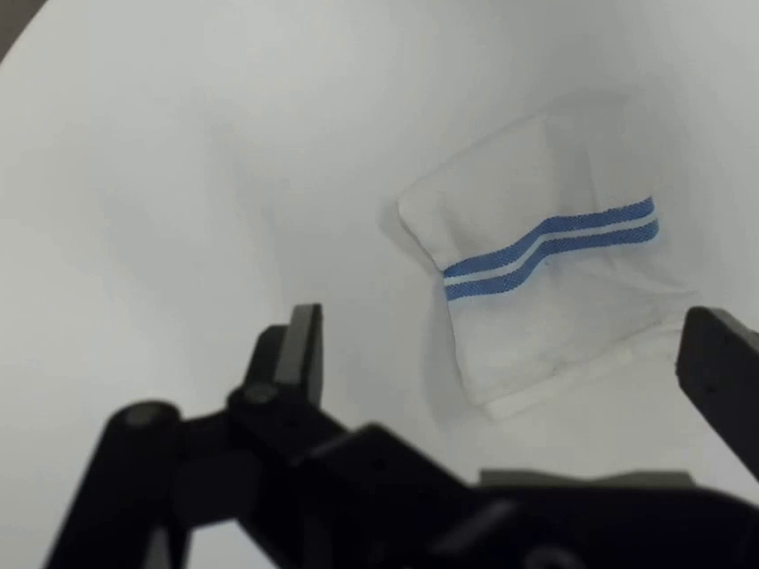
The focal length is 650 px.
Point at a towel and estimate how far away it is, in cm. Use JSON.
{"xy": [531, 217], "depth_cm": 41.4}
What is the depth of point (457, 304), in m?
0.43
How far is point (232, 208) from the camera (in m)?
0.43
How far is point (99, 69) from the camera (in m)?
0.41
